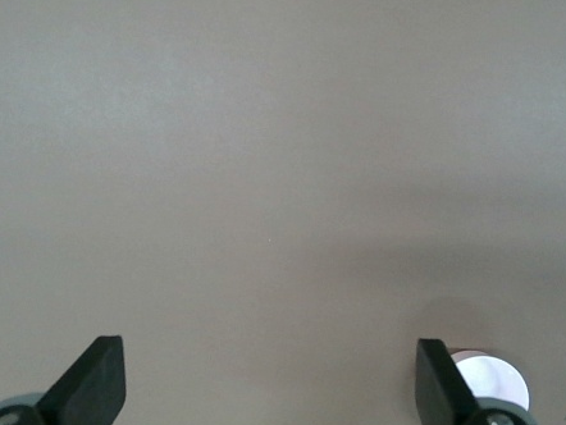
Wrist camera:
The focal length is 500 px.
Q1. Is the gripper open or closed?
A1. Open

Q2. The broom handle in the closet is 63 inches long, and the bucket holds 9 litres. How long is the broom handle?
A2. The broom handle is 63 inches long.

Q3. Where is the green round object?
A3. It's white, at lower right.

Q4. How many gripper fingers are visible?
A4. Two fingers

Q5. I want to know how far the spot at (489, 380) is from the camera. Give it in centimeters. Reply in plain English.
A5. About 62.1 centimetres.

